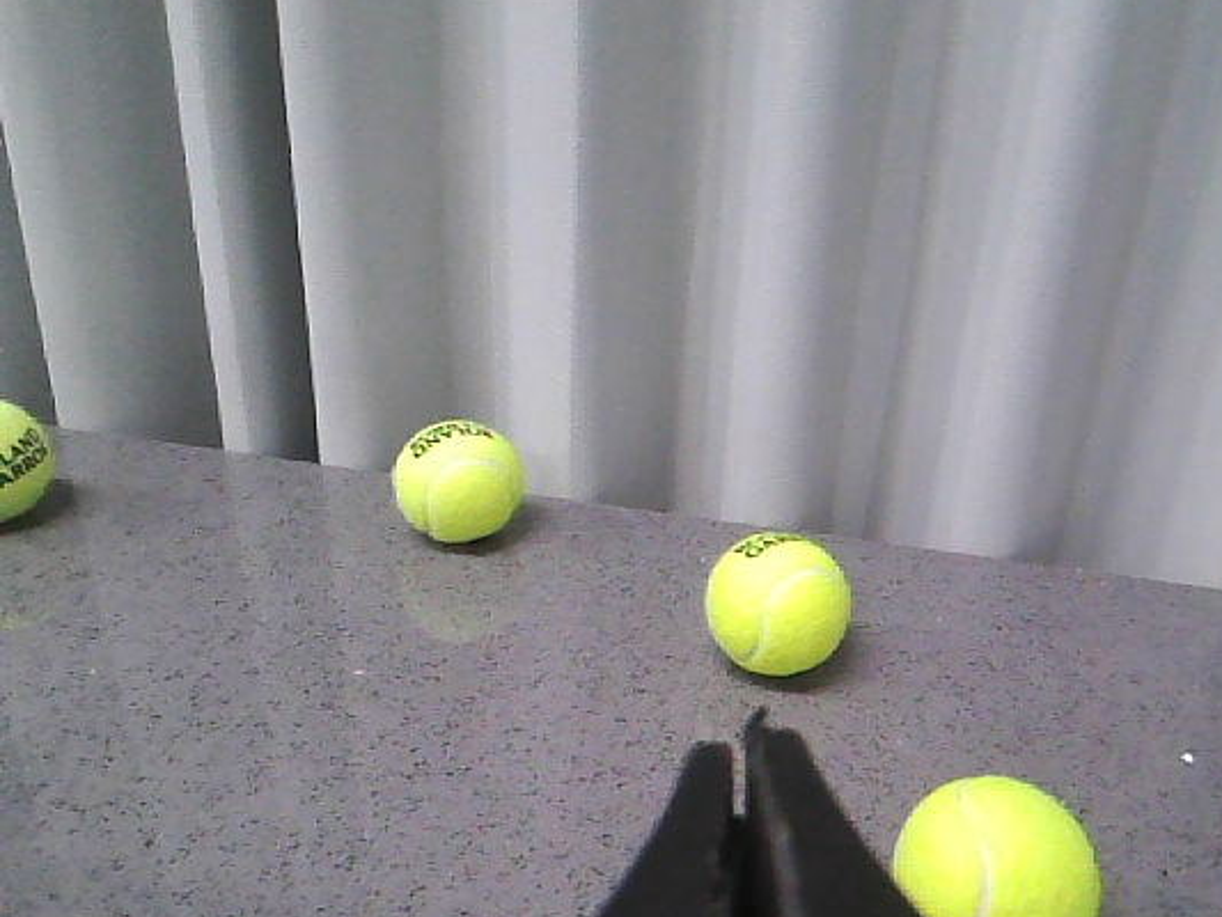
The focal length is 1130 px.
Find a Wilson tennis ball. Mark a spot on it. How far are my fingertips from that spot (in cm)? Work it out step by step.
Where the fingertips would meet: pixel (755, 822), depth ≈ 11.7 cm
Wilson tennis ball: pixel (455, 475), depth ≈ 58.8 cm
Forward = object depth − fingertip depth = 58.8 − 11.7 = 47.1 cm
Right of the fingertips ≈ -14.4 cm
Down from the fingertips ≈ -5.1 cm
Total distance = √(forward² + right² + down²) = √(47.1² + (-14.4)² + (-5.1)²) = 49.5 cm
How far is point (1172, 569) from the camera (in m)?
0.671
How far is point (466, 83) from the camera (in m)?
0.626
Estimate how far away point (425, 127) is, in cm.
63.7
